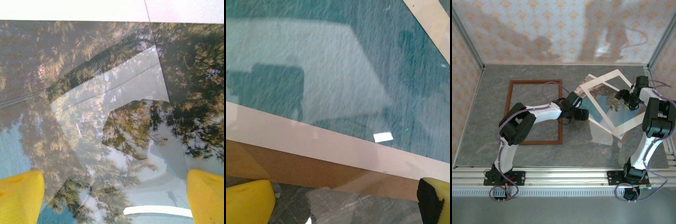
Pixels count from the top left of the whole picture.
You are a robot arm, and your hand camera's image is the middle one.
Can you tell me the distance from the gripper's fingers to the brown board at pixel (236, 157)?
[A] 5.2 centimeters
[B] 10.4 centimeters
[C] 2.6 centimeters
A
